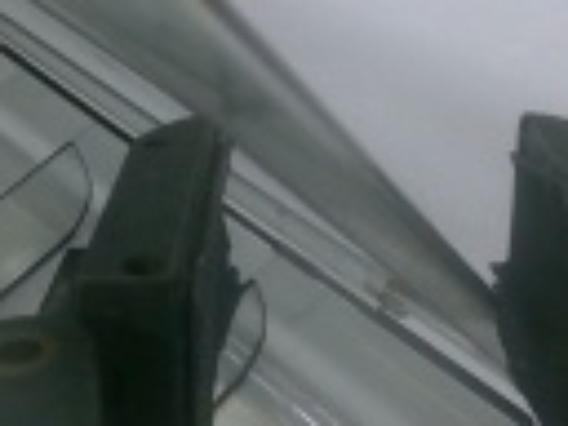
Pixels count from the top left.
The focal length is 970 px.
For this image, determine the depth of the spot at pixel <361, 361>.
approximately 183 millimeters
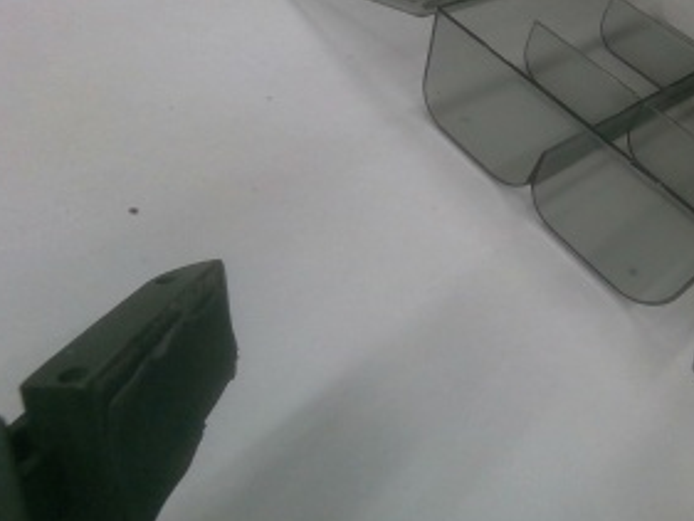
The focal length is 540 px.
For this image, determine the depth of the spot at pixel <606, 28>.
approximately 250 millimeters
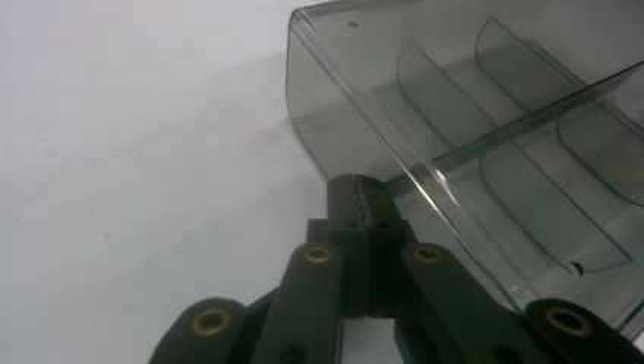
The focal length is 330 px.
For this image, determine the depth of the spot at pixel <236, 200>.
approximately 124 millimeters
